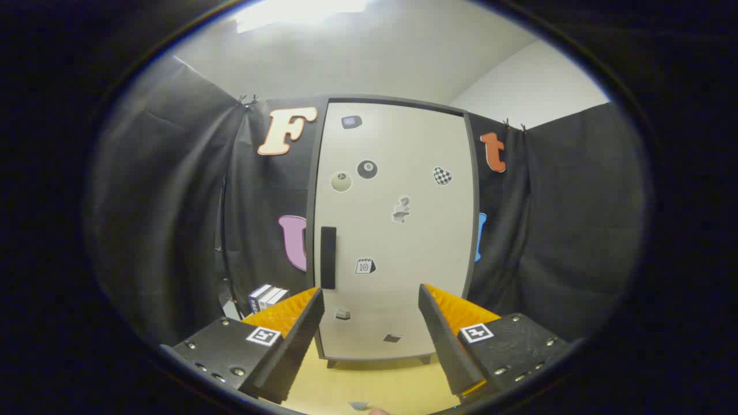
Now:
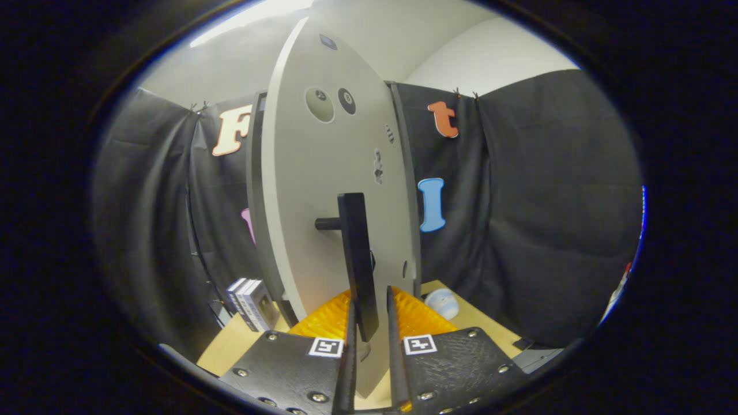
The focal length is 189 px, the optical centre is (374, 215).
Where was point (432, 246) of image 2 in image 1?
hidden
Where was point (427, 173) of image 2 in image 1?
hidden
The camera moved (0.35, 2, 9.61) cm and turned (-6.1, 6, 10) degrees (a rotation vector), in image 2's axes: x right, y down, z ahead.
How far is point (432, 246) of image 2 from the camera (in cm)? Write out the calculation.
Match in image 1: hidden, so can't triangulate
Depth by eye ≈ 44.5 cm
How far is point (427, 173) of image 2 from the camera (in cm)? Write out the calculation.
Match in image 1: hidden, so can't triangulate
Depth by eye ≈ 41.0 cm
